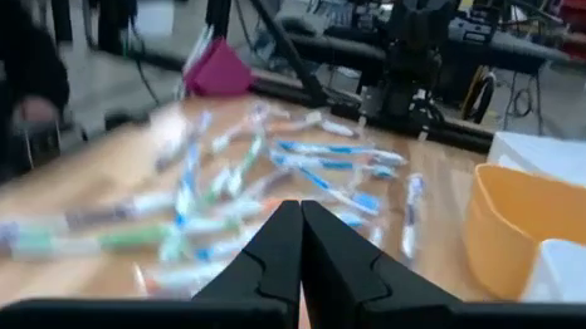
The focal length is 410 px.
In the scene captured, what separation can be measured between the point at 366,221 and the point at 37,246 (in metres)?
0.31

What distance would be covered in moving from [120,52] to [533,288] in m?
0.82

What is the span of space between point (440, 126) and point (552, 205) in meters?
0.32

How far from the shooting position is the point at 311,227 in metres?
0.09

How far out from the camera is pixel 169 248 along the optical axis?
1.110ft

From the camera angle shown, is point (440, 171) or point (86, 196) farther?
point (440, 171)

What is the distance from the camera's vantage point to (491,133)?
30.92 inches

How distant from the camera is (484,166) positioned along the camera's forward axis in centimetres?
46.3

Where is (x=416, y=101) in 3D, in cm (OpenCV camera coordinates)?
(22.8, -11.8, 77.1)

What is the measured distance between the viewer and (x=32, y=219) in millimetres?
347

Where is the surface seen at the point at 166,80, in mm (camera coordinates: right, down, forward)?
(-260, -172, 815)

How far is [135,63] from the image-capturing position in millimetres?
836

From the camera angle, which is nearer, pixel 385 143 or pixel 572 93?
pixel 385 143

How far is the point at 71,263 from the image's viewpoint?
31.5 cm

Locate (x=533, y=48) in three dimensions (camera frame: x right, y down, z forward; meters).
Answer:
(0.652, -0.318, 1.145)

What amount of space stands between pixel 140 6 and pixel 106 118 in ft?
1.31

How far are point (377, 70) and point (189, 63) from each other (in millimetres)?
583

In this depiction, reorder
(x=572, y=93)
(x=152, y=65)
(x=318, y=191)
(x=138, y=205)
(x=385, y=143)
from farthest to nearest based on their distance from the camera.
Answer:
(x=572, y=93) > (x=152, y=65) > (x=385, y=143) > (x=318, y=191) > (x=138, y=205)

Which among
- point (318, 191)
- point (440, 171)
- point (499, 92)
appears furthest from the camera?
point (499, 92)

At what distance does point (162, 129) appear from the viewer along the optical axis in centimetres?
56.5

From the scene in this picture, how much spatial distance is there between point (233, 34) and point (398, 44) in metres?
0.31

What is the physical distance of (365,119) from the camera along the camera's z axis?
0.75 m

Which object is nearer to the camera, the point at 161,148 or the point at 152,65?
the point at 161,148
